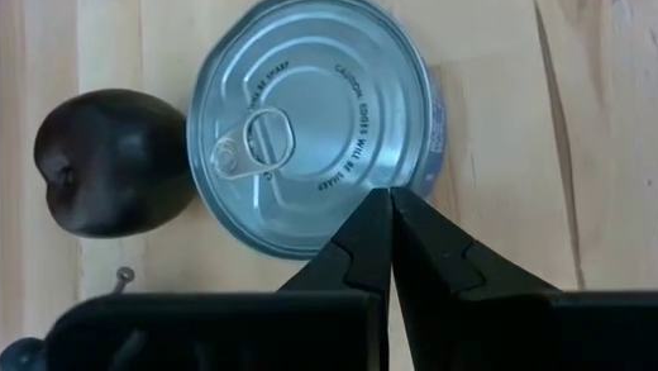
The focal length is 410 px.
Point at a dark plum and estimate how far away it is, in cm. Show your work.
Location: (113, 162)
Edge pixels: (102, 91), (124, 236)
Size in pixels = √((124 - 102)² + (236 - 91)²) = 147 px
Real size ≈ 5.3 cm
Distance = focal length · real size / size in pixels = 410 · 5.3 / 147 = 14.8 cm
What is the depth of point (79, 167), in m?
0.140
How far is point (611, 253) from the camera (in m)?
0.122
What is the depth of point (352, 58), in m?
0.128
